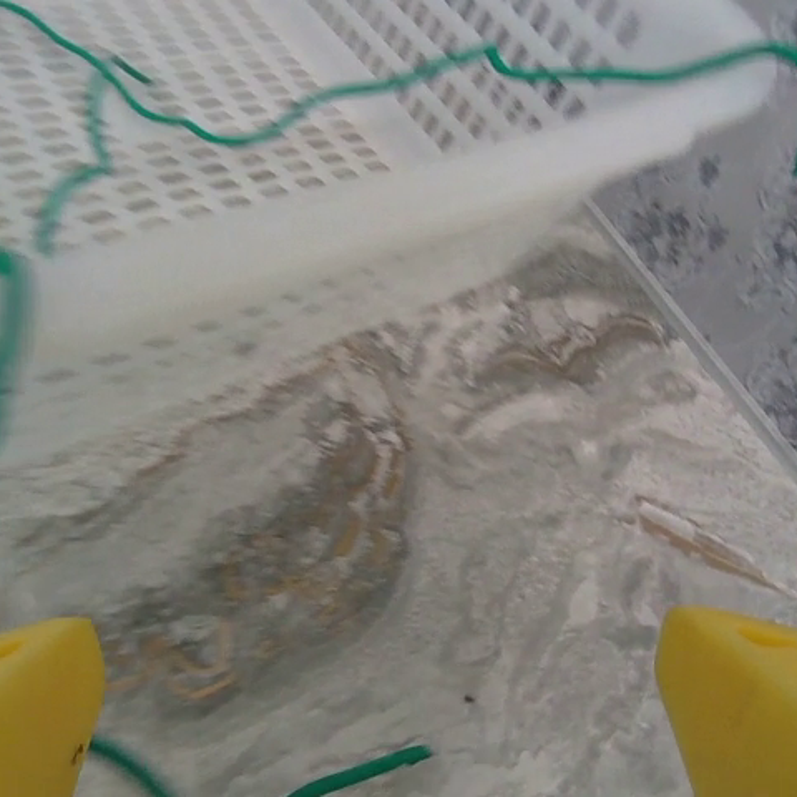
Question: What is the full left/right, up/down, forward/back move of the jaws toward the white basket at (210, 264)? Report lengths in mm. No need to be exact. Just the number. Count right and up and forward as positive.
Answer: (-25, 49, 25)

